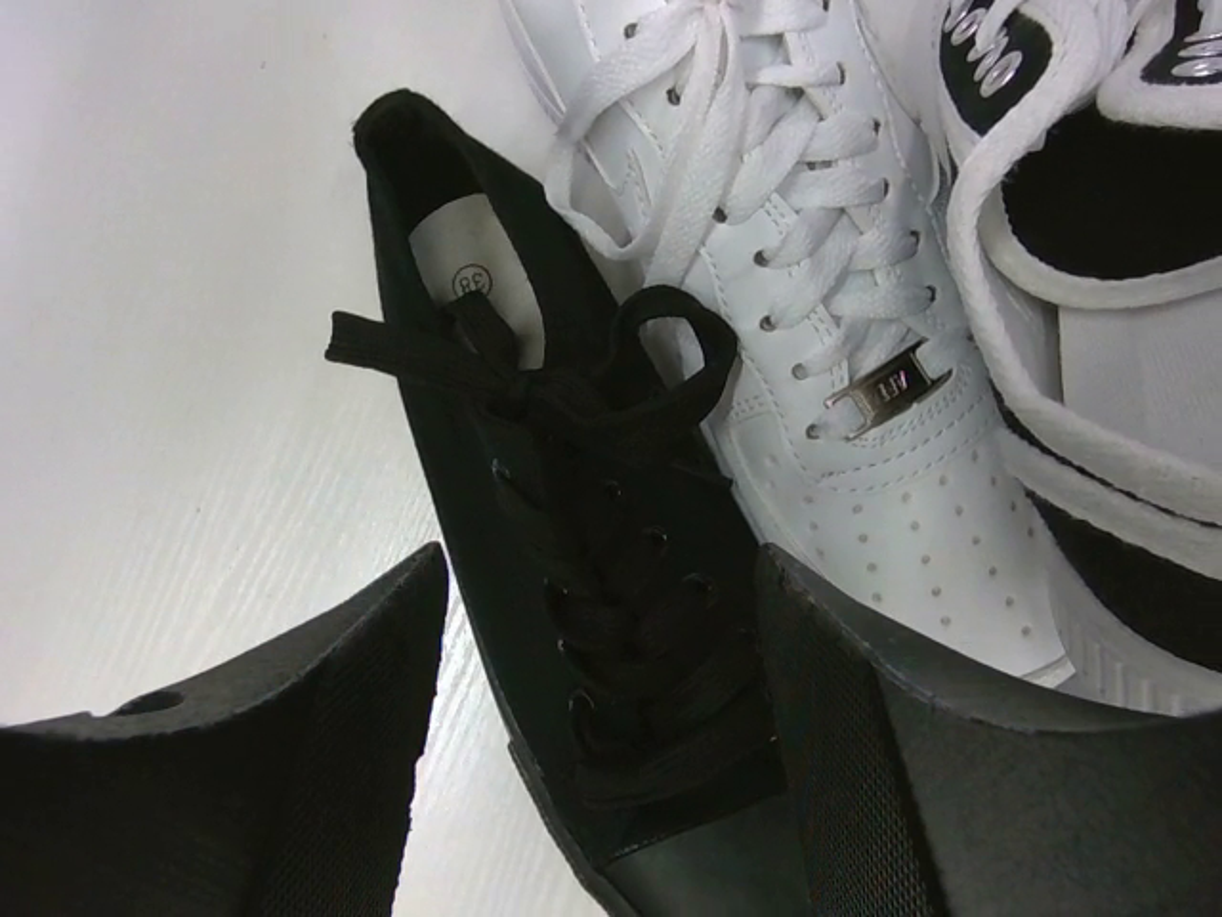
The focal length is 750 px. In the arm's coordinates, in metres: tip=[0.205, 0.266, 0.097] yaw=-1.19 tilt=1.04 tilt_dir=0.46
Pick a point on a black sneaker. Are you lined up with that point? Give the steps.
Black sneaker: at (600, 543)
Spot straight below the gripper: (618, 567)
Offset right in the image: about -0.004 m
Offset up in the image: about 0.006 m
Image right, in the arm's axes = (cos(yaw), sin(yaw)) = (cos(-1.19), sin(-1.19)) = (0.372, -0.928)
Image up, in the arm's axes = (-sin(yaw), cos(yaw)) = (0.928, 0.372)
Move = offset right * image right + offset up * image up = -0.004 * (0.372, -0.928) + 0.006 * (0.928, 0.372) = (0.004, 0.006) m
Target = tip + move = (0.205, 0.266) + (0.004, 0.006) = (0.209, 0.272) m
Distance to move = sqrt(0.004^2 + 0.006^2) = 0.007 m
Lined up (within 0.02 m)? 0.007 < 0.02, so yes
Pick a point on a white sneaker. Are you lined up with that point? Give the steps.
White sneaker: at (770, 180)
Spot straight below the gripper: (618, 567)
Offset right in the image: about 0.037 m
Offset up in the image: about 0.077 m
Image right, in the arm's axes = (cos(yaw), sin(yaw)) = (cos(-1.19), sin(-1.19)) = (0.372, -0.928)
Image up, in the arm's axes = (-sin(yaw), cos(yaw)) = (0.928, 0.372)
Move = offset right * image right + offset up * image up = 0.037 * (0.372, -0.928) + 0.077 * (0.928, 0.372) = (0.085, -0.006) m
Target = tip + move = (0.205, 0.266) + (0.085, -0.006) = (0.290, 0.260) m
Distance to move = sqrt(0.085^2 + (-0.006)^2) = 0.085 m
Lined up (within 0.02 m)? 0.085 >= 0.02, so no
